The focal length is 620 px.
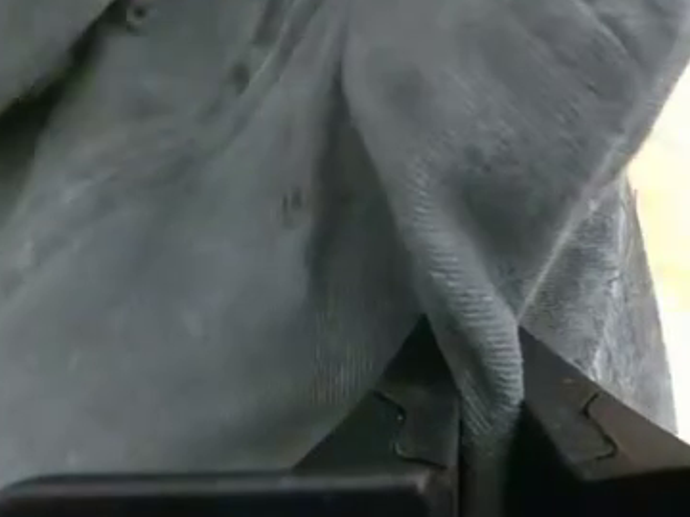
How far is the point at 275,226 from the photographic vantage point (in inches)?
4.58

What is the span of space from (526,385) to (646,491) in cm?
3.2

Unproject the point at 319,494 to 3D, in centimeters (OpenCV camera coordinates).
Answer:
(-0.1, 1.3, 3.5)

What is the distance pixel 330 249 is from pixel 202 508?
74mm

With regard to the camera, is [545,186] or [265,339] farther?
[265,339]

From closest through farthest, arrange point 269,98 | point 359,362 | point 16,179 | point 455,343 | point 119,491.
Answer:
point 119,491 → point 455,343 → point 359,362 → point 269,98 → point 16,179

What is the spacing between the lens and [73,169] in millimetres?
144

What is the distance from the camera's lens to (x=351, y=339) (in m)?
0.10

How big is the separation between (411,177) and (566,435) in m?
0.04

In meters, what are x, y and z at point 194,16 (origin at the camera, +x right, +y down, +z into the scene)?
(-0.033, -0.053, 0.138)

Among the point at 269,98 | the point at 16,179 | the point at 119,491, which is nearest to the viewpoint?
the point at 119,491

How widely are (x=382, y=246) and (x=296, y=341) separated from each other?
23 mm

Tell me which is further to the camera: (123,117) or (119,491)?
(123,117)

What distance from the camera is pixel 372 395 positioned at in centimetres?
7.3

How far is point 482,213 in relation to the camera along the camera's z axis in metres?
0.08

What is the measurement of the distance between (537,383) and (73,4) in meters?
0.13

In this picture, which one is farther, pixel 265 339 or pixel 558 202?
pixel 265 339

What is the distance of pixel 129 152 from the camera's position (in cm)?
13.9

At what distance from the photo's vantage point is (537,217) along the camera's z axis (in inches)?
3.31

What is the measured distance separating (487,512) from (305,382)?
0.04 m

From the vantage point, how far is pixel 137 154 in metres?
0.14

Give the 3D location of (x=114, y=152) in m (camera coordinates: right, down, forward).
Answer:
(-0.050, -0.023, 0.140)

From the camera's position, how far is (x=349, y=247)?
10.6 centimetres
